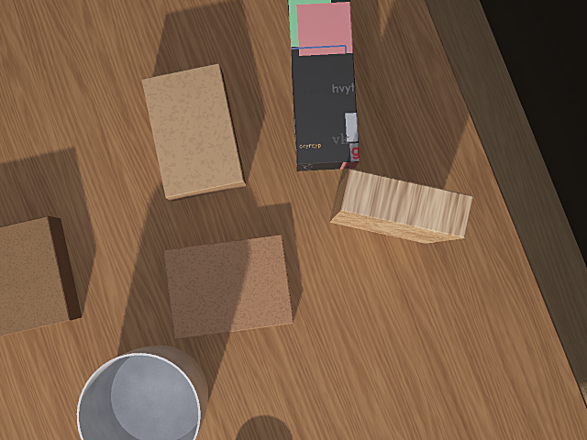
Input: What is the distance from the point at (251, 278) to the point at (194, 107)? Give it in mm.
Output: approx. 155 millimeters
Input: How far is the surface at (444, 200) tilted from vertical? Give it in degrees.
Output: approx. 90°
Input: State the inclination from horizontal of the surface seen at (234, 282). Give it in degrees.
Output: approx. 0°
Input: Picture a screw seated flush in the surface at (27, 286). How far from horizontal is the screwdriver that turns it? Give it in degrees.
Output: approx. 90°
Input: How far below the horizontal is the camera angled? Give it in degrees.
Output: approx. 87°
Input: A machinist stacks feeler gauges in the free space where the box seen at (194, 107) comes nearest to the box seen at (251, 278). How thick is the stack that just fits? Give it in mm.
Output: approx. 43 millimeters
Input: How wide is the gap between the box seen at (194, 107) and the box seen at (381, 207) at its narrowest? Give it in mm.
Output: approx. 80 millimeters
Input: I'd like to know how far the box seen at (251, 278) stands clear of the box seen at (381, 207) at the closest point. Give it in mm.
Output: approx. 44 millimeters
